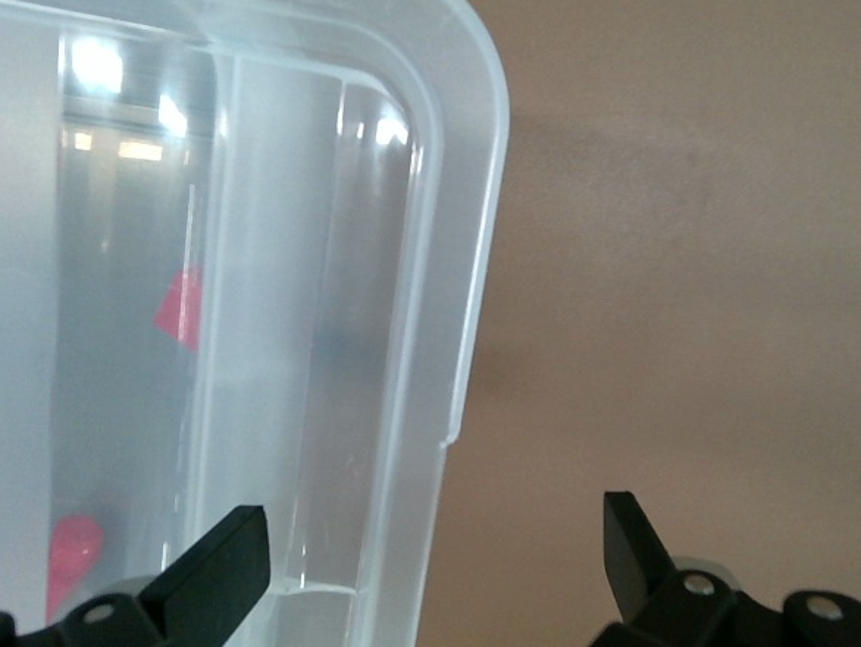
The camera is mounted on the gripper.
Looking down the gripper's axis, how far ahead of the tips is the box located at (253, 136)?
11.2 cm
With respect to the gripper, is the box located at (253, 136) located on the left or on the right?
left
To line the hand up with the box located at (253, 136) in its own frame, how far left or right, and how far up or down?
9.0 cm to the left and 12.1 cm up
